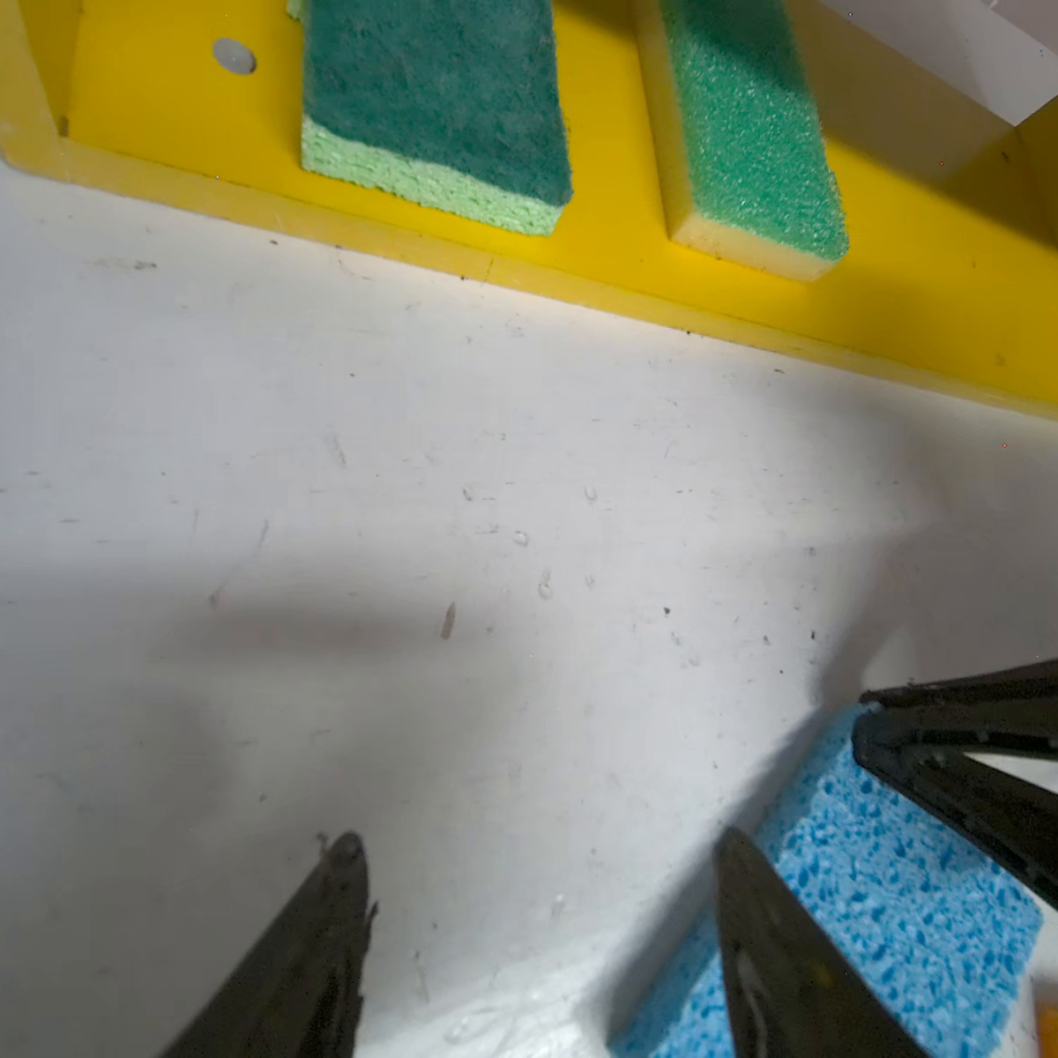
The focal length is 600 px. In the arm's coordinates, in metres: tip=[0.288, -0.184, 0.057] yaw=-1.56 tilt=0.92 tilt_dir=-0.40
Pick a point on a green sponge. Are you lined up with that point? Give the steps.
Green sponge: pixel (432, 119)
Where the gripper would land, going straight down: (444, 823)
Gap right in the image: about -0.022 m
Gap up in the image: about 0.150 m
Image right, in the arm's axes = (cos(yaw), sin(yaw)) = (cos(-1.56), sin(-1.56)) = (0.011, -1.000)
Image up, in the arm's axes = (-sin(yaw), cos(yaw)) = (1.000, 0.011)
Move = gap right * image right + gap up * image up = -0.022 * (0.011, -1.000) + 0.150 * (1.000, 0.011) = (0.150, 0.024) m
Goal = tip + move = (0.288, -0.184) + (0.150, 0.024) = (0.438, -0.160) m
Length of the move = sqrt(0.150^2 + 0.024^2) = 0.152 m
Lined up (within 0.02 m)? 0.152 >= 0.02, so no
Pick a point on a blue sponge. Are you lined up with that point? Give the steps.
Blue sponge: pixel (920, 909)
Where the gripper would land, going straight down: (444, 823)
Gap right in the image: about 0.138 m
Gap up in the image: about -0.025 m
Image right, in the arm's axes = (cos(yaw), sin(yaw)) = (cos(-1.56), sin(-1.56)) = (0.011, -1.000)
Image up, in the arm's axes = (-sin(yaw), cos(yaw)) = (1.000, 0.011)
Move = gap right * image right + gap up * image up = 0.138 * (0.011, -1.000) + (-0.025) * (1.000, 0.011) = (-0.023, -0.138) m
Goal = tip + move = (0.288, -0.184) + (-0.023, -0.138) = (0.265, -0.322) m
Length of the move = sqrt((-0.023)^2 + (-0.138)^2) = 0.140 m
Lined up (within 0.02 m)? 0.140 >= 0.02, so no
